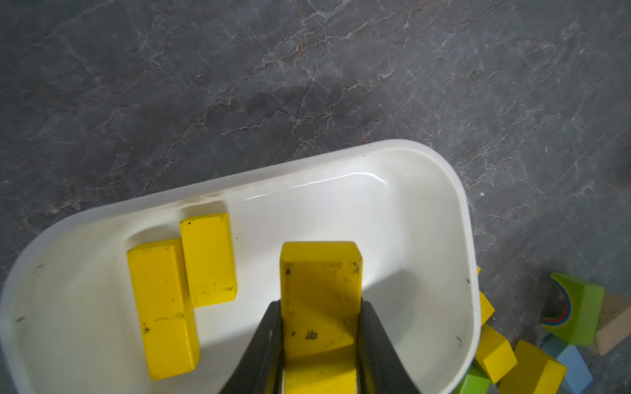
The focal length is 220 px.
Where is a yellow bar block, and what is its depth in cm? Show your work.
Pixel: (320, 273)
Opposite edges: (281, 317), (359, 317)
Apparent span = 359 - 281 = 78 px
Physical span ≈ 2.9 cm
Distance = focal length * physical span / apparent span = 220 * 2.9 / 78 = 8.2 cm
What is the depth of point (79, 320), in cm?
12.4
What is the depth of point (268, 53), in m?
0.169
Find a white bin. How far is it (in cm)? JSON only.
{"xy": [410, 152], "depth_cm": 12.9}
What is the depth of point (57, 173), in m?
0.150
